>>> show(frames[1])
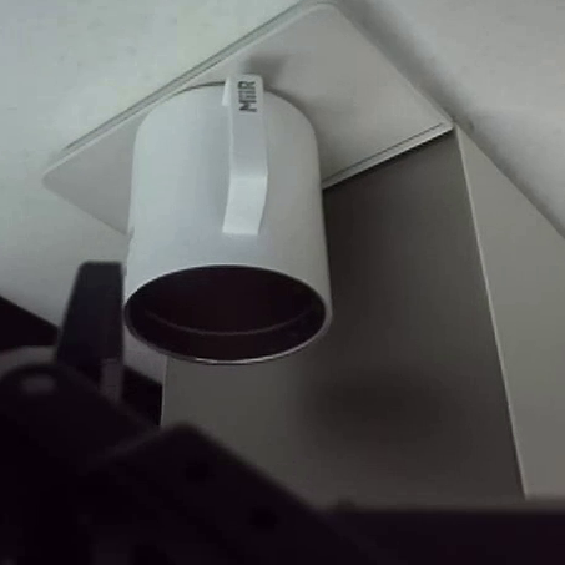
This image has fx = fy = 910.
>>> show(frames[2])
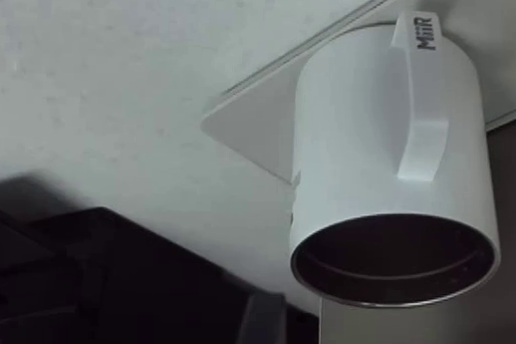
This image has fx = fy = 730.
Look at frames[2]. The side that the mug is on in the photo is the right.
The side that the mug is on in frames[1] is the left.
